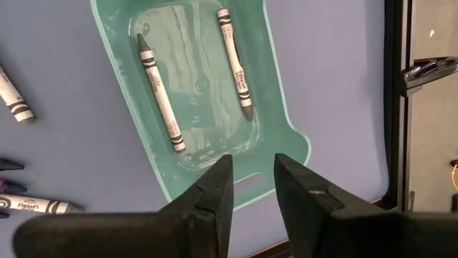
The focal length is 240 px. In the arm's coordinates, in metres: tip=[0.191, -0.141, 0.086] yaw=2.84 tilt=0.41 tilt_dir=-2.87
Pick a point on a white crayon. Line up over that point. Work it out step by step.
White crayon: pixel (15, 102)
Going straight down, the gripper lands at: (202, 135)
Error right in the picture ≈ -0.121 m
Error up in the picture ≈ 0.029 m
Picture right, in the arm's axes = (cos(yaw), sin(yaw)) = (cos(2.84), sin(2.84)) = (-0.955, 0.297)
Picture up, in the arm's axes = (-sin(yaw), cos(yaw)) = (-0.297, -0.955)
Move = error right * picture right + error up * picture up = -0.121 * (-0.955, 0.297) + 0.029 * (-0.297, -0.955) = (0.107, -0.064) m
Goal = tip + move = (0.191, -0.141) + (0.107, -0.064) = (0.298, -0.205) m
Length of the move = sqrt(0.107^2 + (-0.064)^2) = 0.125 m
Lined up to begin with (within 0.02 m)? 0.125 >= 0.02, so no
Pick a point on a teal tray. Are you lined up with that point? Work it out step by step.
Teal tray: pixel (177, 24)
Going straight down, the gripper lands at: (202, 135)
Error right in the picture ≈ -0.019 m
Error up in the picture ≈ 0.085 m
Picture right, in the arm's axes = (cos(yaw), sin(yaw)) = (cos(2.84), sin(2.84)) = (-0.955, 0.297)
Picture up, in the arm's axes = (-sin(yaw), cos(yaw)) = (-0.297, -0.955)
Move = error right * picture right + error up * picture up = -0.019 * (-0.955, 0.297) + 0.085 * (-0.297, -0.955) = (-0.007, -0.087) m
Goal = tip + move = (0.191, -0.141) + (-0.007, -0.087) = (0.184, -0.228) m
Length of the move = sqrt((-0.007)^2 + (-0.087)^2) = 0.087 m
Lined up (within 0.02 m)? 0.087 >= 0.02, so no
